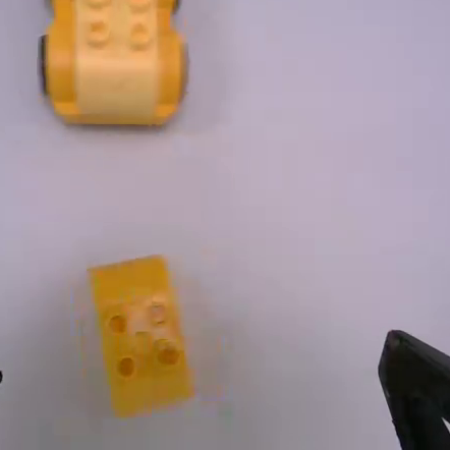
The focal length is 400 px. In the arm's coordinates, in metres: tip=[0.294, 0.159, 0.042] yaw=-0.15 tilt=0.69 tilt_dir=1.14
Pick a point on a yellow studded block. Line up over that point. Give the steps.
Yellow studded block: pixel (149, 374)
Spot straight below the gripper: (153, 333)
Gap right in the image ≈ -0.001 m
Gap up in the image ≈ -0.015 m
Image right, in the arm's axes = (cos(yaw), sin(yaw)) = (cos(-0.15), sin(-0.15)) = (0.989, -0.149)
Image up, in the arm's axes = (-sin(yaw), cos(yaw)) = (0.149, 0.989)
Move = gap right · image right + gap up · image up = -0.001 · (0.989, -0.149) + (-0.015) · (0.149, 0.989) = (-0.003, -0.015) m
New position = tip + move = (0.294, 0.159) + (-0.003, -0.015) = (0.291, 0.144) m
Length of the move = √((-0.003)² + (-0.015)²) = 0.015 m
Lined up already (within 0.02 m)? 0.015 < 0.02, so yes
